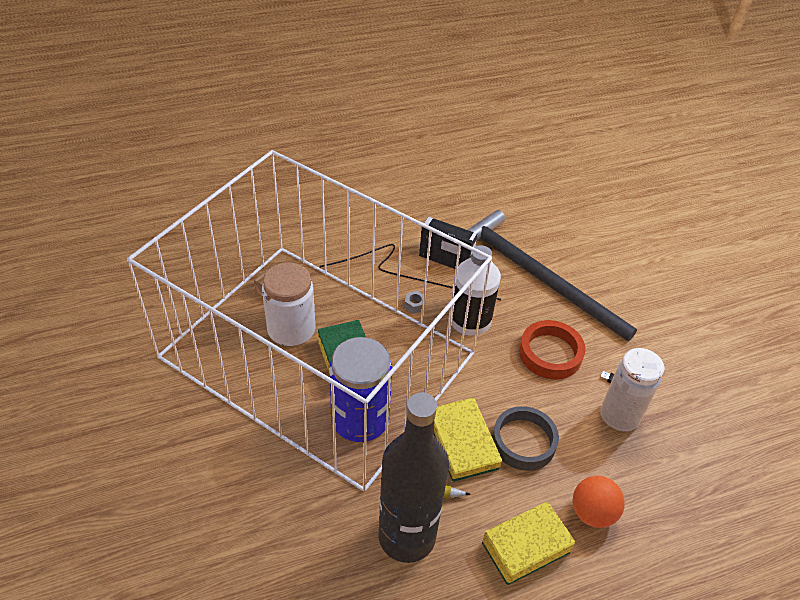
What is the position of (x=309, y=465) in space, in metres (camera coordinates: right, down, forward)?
(-0.126, 0.230, 1.071)

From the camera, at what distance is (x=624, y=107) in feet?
5.55

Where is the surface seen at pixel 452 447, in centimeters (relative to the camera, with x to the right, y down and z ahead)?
(7.3, 20.5, 107.2)

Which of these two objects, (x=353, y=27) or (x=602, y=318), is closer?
(x=602, y=318)

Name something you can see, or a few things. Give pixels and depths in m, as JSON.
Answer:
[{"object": "hammer", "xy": [549, 276], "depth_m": 1.303}, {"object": "box", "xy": [443, 246], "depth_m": 1.311}]

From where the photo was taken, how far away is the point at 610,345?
4.063ft

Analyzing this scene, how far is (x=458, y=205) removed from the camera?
4.756 feet

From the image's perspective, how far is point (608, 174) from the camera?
5.025 feet

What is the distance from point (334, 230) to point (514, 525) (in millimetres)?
634

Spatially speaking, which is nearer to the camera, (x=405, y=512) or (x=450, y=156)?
(x=405, y=512)

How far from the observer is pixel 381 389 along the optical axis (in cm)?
101.5

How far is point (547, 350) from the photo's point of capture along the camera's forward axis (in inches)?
48.26

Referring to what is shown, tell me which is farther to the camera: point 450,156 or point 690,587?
point 450,156

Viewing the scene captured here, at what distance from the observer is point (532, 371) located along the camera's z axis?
47.03 inches

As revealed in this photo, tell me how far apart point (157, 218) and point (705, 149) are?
110.5 cm

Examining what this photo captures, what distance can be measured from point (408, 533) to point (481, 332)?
40.9cm

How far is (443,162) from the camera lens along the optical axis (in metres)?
1.53

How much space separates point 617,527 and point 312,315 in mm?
533
